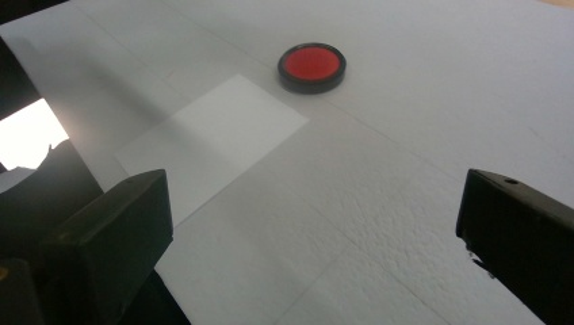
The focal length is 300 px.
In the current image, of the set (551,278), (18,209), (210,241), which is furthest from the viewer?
(18,209)

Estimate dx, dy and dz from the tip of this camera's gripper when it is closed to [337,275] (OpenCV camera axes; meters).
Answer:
(0.024, 0.066, 0.074)

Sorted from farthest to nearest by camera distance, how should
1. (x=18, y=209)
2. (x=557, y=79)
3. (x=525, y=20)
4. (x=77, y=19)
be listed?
(x=77, y=19), (x=525, y=20), (x=557, y=79), (x=18, y=209)

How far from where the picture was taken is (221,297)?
0.184 metres

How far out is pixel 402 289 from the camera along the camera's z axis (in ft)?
0.585

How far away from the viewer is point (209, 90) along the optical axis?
11.93 inches

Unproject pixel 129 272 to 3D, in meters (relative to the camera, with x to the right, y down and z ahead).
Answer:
(-0.036, 0.026, 0.068)

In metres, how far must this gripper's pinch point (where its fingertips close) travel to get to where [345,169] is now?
0.126

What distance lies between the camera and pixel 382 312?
17.2 centimetres

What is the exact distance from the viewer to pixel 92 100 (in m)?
0.307

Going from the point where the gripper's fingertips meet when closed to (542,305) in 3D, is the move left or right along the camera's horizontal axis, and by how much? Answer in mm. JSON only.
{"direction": "right", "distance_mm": 49}

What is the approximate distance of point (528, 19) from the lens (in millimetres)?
334

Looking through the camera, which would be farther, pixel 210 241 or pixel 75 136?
pixel 75 136

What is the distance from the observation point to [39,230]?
0.215 metres

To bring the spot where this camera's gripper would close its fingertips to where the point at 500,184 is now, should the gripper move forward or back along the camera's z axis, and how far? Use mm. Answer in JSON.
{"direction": "back", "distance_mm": 36}

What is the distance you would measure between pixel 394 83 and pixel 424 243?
16.2 cm

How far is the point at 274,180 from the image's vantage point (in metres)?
0.232

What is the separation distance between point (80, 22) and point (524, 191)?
524mm

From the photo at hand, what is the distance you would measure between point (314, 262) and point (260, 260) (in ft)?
0.118

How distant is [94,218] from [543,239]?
9.8 cm

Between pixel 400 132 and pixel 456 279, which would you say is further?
pixel 400 132

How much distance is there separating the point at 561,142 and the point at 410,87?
12.4 cm

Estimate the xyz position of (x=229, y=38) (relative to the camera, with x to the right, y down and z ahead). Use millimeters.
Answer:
(-69, -151, 358)

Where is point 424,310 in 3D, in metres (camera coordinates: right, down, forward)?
(0.081, 0.087, 0.171)

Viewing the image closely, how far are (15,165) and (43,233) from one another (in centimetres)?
10.5

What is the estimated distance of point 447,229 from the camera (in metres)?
0.198

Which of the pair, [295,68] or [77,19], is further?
[77,19]
